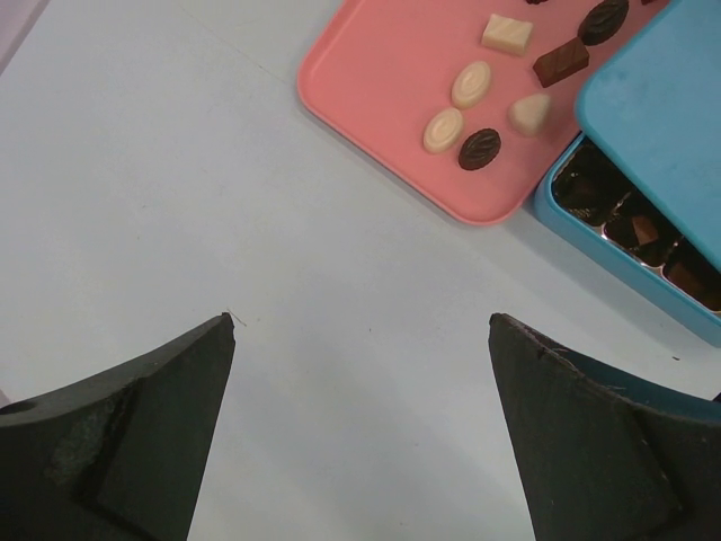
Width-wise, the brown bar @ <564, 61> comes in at 0.9 inches.
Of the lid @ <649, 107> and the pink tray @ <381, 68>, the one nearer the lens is the lid.
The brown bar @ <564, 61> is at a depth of 12.7 inches.
